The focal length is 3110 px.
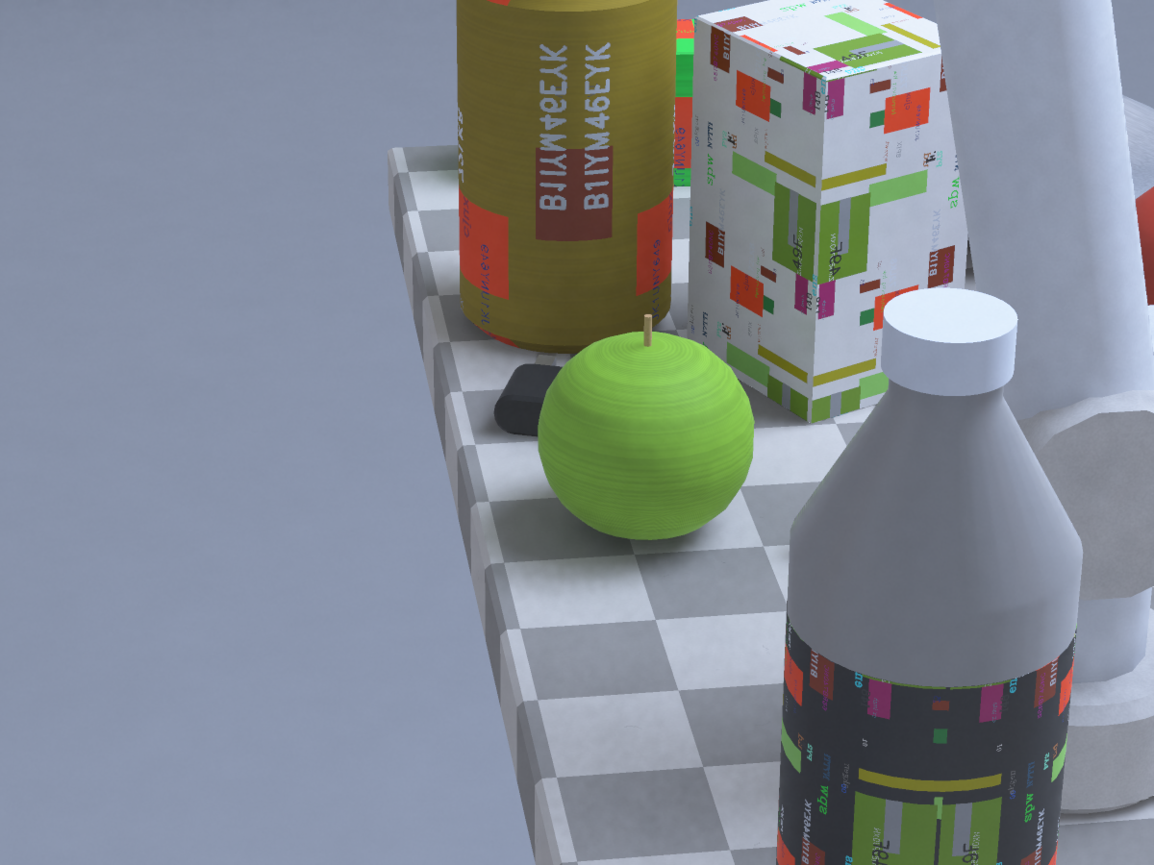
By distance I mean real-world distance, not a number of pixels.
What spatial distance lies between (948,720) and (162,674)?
1.640m

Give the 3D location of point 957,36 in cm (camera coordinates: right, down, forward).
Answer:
(9.5, -9.9, 78.0)

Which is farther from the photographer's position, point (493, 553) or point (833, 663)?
point (493, 553)

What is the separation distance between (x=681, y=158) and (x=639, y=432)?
32.3 cm

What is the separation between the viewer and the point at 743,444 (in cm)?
98.2

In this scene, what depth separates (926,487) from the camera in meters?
0.697

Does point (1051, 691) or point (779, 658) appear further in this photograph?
point (779, 658)

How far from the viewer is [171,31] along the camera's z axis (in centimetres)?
356.9

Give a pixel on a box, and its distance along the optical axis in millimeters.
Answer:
(817, 192), 1040 millimeters

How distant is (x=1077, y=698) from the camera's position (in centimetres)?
85.0

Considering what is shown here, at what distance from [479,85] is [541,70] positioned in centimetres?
2.8

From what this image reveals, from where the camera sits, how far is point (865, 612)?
2.300ft

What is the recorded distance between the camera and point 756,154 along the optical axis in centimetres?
106.4

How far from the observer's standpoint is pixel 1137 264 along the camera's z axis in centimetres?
81.2

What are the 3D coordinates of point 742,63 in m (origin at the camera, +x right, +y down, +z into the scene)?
(0.056, -0.125, 1.058)

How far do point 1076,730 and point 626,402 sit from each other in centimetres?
19.3

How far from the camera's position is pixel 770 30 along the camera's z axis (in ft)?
3.484

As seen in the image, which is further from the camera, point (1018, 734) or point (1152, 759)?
point (1152, 759)
